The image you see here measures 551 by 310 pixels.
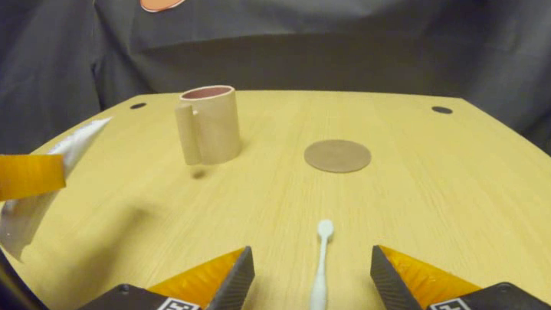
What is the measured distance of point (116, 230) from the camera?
0.201 meters

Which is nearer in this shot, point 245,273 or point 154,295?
point 154,295

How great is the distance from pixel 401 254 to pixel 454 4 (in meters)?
0.680

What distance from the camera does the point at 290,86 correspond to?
0.670m

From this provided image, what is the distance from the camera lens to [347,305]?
0.417 ft

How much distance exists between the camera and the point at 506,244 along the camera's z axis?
0.419 feet

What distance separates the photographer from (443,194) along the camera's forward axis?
0.212 m

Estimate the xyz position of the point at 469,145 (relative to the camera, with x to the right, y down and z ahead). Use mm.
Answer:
(304, -14, 299)

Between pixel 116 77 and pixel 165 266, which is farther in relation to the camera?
pixel 116 77

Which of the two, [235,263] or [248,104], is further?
[248,104]

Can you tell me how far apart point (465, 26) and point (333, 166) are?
581 mm

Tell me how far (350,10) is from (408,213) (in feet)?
1.892

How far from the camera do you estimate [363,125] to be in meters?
0.401

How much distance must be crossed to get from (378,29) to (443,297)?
0.645 metres

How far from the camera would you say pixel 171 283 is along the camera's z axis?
3.95 inches

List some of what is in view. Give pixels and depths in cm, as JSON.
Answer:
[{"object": "desktop", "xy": [473, 203], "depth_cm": 18.6}]

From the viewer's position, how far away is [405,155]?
0.970 feet

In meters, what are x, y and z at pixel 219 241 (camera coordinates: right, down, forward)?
(-0.049, 0.083, 0.193)
